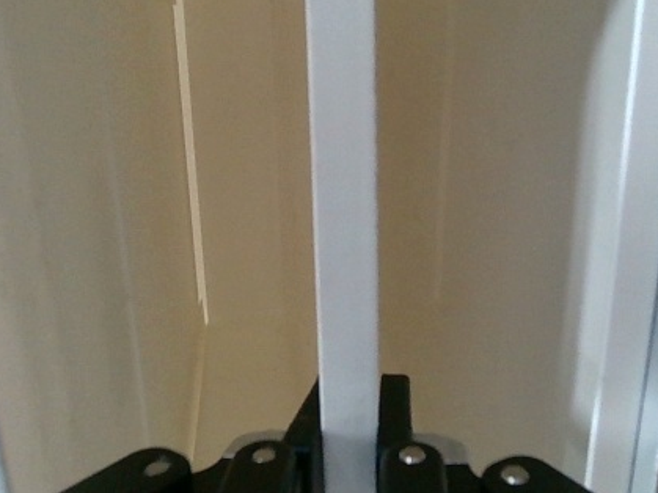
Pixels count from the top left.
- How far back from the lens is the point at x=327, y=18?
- 10.4 centimetres.
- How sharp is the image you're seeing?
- Somewhat soft and grainy.
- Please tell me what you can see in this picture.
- I see a light grey vertical bar in front of plain beige surfaces, with my black gripper and its silver screws at the bottom edge.
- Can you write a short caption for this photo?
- A pale vertical bar stands before beige panels, with black gripper parts below.
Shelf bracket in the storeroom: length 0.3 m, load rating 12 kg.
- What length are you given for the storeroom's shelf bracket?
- 0.3 m
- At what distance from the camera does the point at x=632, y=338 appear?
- 13.5 centimetres.
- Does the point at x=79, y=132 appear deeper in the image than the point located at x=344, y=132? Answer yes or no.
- Yes.
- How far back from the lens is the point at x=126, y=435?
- 20.5 centimetres.
